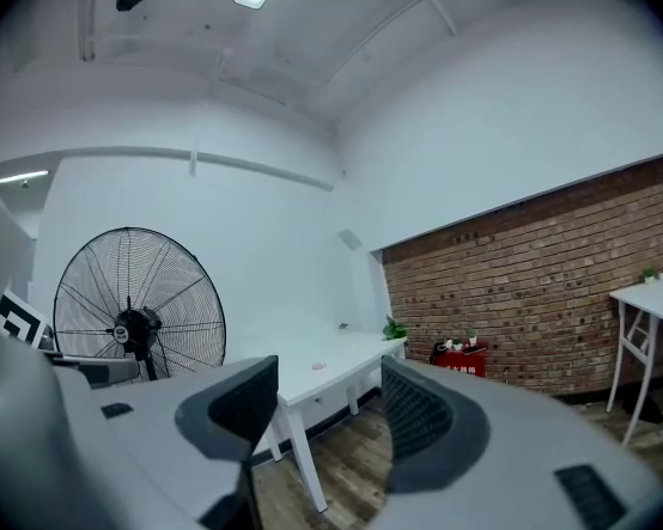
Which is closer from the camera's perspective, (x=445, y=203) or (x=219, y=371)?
(x=219, y=371)

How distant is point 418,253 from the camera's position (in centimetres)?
145.1

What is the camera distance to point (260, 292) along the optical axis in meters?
1.114

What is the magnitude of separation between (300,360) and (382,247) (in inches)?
44.26

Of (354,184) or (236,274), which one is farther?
(354,184)

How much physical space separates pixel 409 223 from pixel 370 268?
52.9 centimetres

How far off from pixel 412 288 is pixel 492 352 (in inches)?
32.04

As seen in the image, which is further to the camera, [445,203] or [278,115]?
[278,115]

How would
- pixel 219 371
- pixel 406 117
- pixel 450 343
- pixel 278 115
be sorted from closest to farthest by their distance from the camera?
pixel 219 371
pixel 450 343
pixel 406 117
pixel 278 115

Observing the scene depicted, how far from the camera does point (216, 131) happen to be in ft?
3.416

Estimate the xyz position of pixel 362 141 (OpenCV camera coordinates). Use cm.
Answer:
(31.1, -126.7, 165.1)

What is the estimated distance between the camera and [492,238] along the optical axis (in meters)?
1.011

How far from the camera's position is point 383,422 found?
1.106m

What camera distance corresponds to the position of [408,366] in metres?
0.077

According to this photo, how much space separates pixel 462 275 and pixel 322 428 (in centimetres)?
160.1

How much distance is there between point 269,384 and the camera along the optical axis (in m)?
0.078

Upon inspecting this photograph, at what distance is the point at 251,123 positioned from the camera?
124.6 centimetres

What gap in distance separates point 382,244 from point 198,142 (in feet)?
5.342

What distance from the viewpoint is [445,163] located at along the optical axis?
110.2 centimetres

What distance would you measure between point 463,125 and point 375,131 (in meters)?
0.829

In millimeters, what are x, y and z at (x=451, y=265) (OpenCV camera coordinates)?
(922, -6, 1240)

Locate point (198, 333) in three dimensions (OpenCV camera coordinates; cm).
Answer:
(-51.6, 26.0, 57.9)

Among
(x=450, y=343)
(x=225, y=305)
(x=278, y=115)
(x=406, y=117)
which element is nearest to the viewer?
(x=225, y=305)
